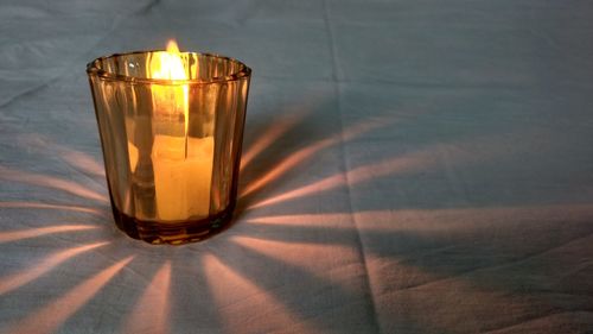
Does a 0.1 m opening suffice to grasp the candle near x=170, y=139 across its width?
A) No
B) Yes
B

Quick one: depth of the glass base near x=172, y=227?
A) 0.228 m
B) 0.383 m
B

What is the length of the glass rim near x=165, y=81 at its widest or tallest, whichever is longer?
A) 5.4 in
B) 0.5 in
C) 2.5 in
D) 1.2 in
C

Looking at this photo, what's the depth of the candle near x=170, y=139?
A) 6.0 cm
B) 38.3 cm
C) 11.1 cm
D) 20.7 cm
B

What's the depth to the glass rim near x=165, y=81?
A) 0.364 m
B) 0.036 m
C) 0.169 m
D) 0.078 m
A

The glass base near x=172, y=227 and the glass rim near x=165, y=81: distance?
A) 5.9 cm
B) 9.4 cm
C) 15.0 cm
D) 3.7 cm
A

